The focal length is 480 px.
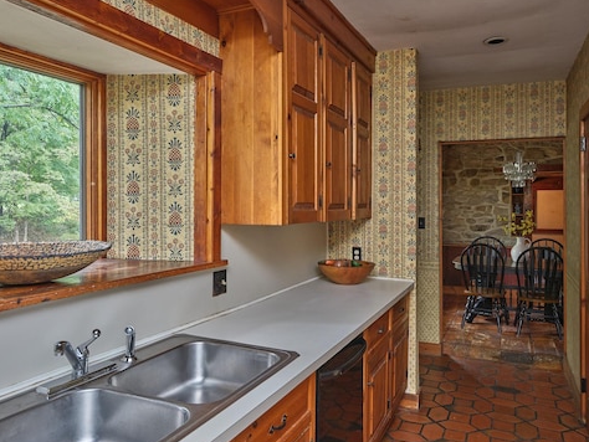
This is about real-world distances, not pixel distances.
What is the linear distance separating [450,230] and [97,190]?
21.0ft

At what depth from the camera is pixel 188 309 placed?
206cm

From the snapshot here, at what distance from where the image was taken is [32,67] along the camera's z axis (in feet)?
6.24

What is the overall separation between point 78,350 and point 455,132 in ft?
12.9

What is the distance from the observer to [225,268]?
229 cm

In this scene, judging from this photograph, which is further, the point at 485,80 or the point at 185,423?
the point at 485,80

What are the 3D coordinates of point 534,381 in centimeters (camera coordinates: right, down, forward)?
(191, 128, 379)

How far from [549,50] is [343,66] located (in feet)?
5.11

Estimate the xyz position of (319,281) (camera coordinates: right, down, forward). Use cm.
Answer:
(18, 42, 335)

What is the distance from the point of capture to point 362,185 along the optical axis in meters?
3.20

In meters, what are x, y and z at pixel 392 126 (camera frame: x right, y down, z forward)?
(0.67, -0.65, 3.38)

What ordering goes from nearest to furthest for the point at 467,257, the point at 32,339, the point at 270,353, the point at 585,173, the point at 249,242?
1. the point at 32,339
2. the point at 270,353
3. the point at 249,242
4. the point at 585,173
5. the point at 467,257

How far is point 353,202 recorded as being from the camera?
304 cm

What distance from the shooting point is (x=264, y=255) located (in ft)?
8.76

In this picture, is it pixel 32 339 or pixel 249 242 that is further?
pixel 249 242

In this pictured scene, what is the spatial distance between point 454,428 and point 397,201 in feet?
4.98

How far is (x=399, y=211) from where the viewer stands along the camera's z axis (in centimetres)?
338

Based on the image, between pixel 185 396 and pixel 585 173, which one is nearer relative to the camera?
pixel 185 396

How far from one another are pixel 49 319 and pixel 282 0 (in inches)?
62.3

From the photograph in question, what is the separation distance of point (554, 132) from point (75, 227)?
3.84m

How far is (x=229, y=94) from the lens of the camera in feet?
7.31

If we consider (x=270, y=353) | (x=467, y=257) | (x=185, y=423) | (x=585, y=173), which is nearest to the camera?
(x=185, y=423)

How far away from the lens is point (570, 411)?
323cm
